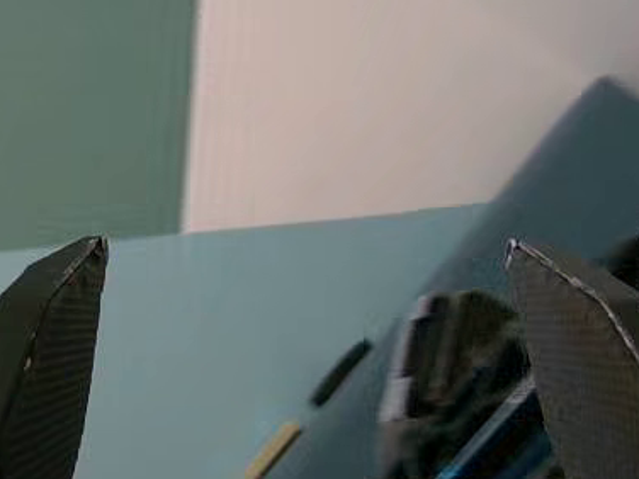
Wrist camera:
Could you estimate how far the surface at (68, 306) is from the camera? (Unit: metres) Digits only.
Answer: 0.09
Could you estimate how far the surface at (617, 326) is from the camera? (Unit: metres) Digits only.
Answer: 0.09
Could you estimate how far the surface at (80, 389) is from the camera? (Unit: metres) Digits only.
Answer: 0.09
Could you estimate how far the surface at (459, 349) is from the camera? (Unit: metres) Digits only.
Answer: 0.19
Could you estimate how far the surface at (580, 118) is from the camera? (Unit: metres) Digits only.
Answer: 0.94
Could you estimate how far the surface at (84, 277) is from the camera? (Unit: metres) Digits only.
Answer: 0.10
